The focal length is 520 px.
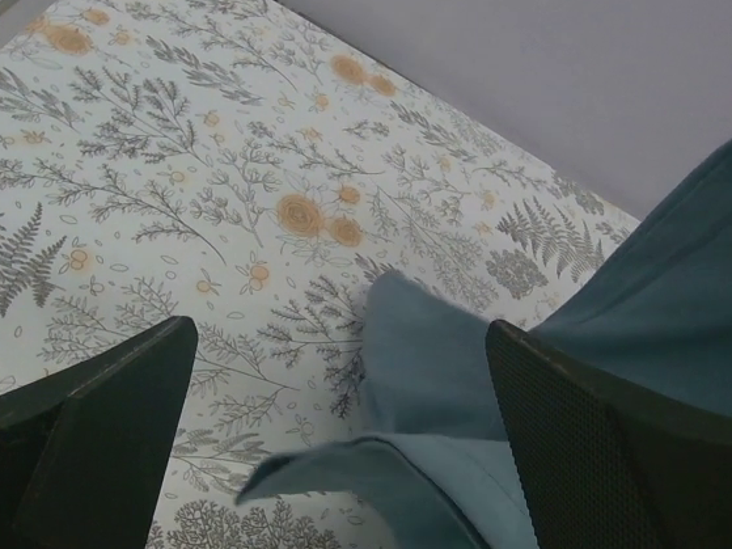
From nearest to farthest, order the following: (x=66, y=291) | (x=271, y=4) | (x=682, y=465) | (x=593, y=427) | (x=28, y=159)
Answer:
(x=682, y=465), (x=593, y=427), (x=66, y=291), (x=28, y=159), (x=271, y=4)

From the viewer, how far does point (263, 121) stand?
0.434m

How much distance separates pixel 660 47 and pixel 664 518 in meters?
0.570

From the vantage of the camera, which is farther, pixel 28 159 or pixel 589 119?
pixel 589 119

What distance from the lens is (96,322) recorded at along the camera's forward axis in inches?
11.71

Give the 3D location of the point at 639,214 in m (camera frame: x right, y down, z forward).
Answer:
(0.347, -0.077, 0.663)

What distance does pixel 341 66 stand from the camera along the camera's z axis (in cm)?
51.9

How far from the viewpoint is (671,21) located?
0.492 metres

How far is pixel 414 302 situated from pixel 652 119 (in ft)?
1.239

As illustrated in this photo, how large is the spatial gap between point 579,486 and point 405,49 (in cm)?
55.4

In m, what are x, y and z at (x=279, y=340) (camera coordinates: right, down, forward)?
(-0.059, 0.045, 0.349)

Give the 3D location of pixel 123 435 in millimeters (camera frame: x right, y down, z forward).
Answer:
(-49, 32, 101)

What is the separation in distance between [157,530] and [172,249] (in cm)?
17.1

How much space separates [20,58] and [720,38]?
0.607m

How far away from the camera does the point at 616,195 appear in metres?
0.650

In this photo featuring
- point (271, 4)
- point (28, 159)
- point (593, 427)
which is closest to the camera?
point (593, 427)

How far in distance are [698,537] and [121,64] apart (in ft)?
1.472

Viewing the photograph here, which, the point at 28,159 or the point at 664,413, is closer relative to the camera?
the point at 664,413

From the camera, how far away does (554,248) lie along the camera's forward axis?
54.4 cm

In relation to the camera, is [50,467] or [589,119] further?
[589,119]

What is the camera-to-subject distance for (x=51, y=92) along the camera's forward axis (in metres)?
0.352

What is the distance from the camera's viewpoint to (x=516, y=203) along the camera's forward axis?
0.549 metres

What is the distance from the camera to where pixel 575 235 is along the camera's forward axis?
57.4cm
